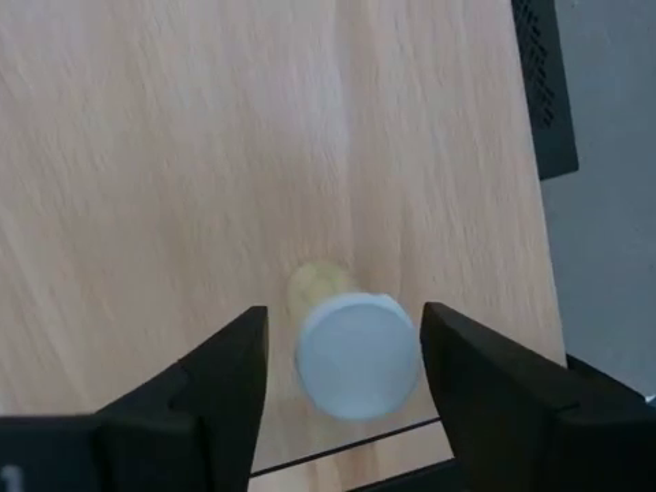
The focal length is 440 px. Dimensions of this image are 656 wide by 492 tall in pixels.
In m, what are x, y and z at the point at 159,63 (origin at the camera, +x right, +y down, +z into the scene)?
(-0.052, -0.056, 0.134)

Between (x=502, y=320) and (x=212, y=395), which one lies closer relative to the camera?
(x=212, y=395)

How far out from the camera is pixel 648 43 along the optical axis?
1.114m

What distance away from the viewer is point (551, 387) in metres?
0.067

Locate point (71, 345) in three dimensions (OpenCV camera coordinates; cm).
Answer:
(-8.5, 3.3, 14.1)

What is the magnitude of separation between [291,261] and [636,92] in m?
1.295

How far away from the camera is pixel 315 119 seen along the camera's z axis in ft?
0.473

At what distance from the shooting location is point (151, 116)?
13.6cm

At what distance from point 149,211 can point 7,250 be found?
0.046 meters

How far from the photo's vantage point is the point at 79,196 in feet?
0.444

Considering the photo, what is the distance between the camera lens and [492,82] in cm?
15.3

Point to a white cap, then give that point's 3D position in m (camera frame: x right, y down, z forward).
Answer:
[356,351], at (0.006, 0.022, 0.092)

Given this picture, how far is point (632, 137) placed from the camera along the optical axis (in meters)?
1.137

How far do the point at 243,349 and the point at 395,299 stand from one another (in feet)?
0.283

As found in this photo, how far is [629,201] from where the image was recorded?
1.157 metres

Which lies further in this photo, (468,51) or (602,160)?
(602,160)

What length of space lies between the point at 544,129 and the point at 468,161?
52.6cm
